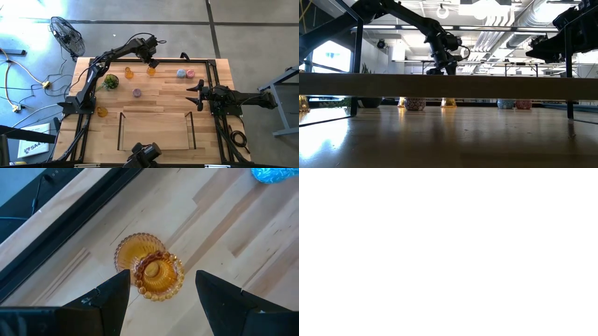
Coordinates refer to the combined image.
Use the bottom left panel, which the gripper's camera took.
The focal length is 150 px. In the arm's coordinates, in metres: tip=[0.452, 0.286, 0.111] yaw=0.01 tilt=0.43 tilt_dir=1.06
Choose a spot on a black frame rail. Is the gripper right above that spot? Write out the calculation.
Black frame rail: at (70, 224)
Spot straight below the gripper: (159, 276)
Offset right in the image ≈ -0.084 m
Offset up in the image ≈ 0.053 m
Image right, in the arm's axes = (cos(yaw), sin(yaw)) = (cos(0.01), sin(0.01)) = (1.000, 0.010)
Image up, in the arm's axes = (-sin(yaw), cos(yaw)) = (-0.010, 1.000)
Move = offset right · image right + offset up · image up = -0.084 · (1.000, 0.010) + 0.053 · (-0.010, 1.000) = (-0.085, 0.052) m
Goal = tip + move = (0.452, 0.286) + (-0.085, 0.052) = (0.367, 0.338) m
Distance to move = √((-0.085)² + 0.052²) = 0.100 m
Lined up (within 0.02 m)? 0.100 ≥ 0.02, so no
